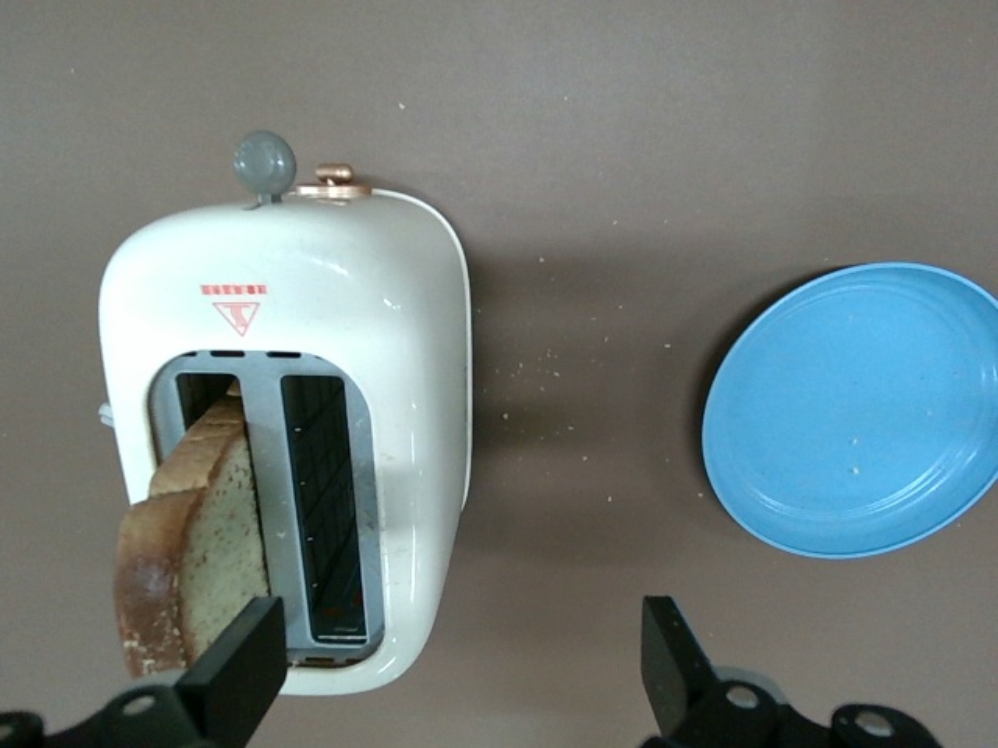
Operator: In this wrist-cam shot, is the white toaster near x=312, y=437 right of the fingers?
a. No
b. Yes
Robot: a.
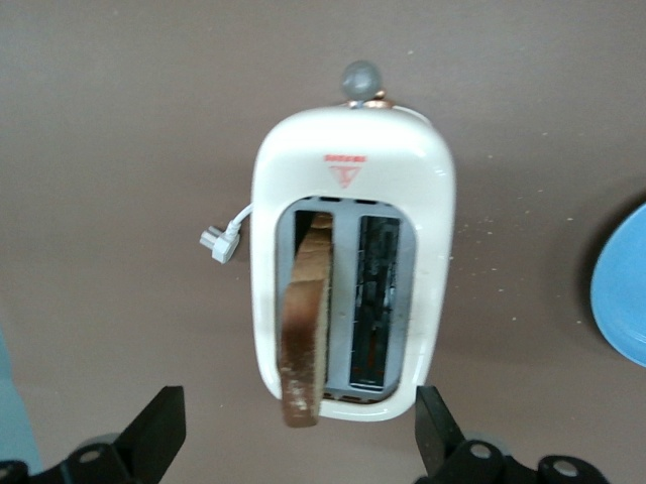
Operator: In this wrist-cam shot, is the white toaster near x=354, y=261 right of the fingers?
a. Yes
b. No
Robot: a.
